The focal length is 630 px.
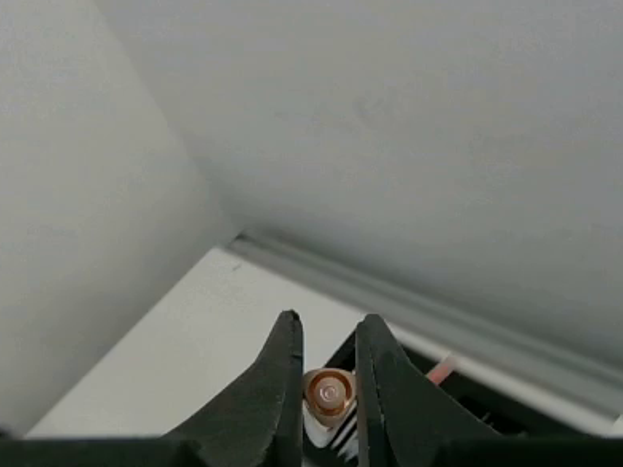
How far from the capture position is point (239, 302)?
29.37 inches

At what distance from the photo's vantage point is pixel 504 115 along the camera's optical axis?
444 millimetres

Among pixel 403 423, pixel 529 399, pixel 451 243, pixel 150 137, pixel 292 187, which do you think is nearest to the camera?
pixel 403 423

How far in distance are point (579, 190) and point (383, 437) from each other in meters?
0.411

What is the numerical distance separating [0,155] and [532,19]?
0.609 m

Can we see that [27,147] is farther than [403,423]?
Yes

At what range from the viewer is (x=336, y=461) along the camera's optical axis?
39.9cm

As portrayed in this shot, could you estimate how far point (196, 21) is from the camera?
2.089 feet

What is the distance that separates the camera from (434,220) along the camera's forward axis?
59.2cm

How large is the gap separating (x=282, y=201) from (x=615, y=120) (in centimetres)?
46.8

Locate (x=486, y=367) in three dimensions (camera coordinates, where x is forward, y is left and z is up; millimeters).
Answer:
(577, -164, -125)

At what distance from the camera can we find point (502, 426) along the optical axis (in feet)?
1.251

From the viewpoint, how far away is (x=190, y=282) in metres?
0.809

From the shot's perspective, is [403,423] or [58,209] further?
[58,209]

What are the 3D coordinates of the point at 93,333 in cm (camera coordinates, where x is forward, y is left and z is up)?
(86.6, 29.6, -13.7)

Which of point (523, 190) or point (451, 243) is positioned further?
point (451, 243)

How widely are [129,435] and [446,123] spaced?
0.455m

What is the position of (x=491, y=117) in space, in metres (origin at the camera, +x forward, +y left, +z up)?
(0.453, -0.132, 0.085)

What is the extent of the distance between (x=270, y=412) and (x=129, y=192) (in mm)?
806

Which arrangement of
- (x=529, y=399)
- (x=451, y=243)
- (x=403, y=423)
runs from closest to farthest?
(x=403, y=423) → (x=529, y=399) → (x=451, y=243)

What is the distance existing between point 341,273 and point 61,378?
1.346 ft

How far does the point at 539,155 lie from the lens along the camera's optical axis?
0.446 meters

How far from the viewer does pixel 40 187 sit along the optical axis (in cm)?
77.3
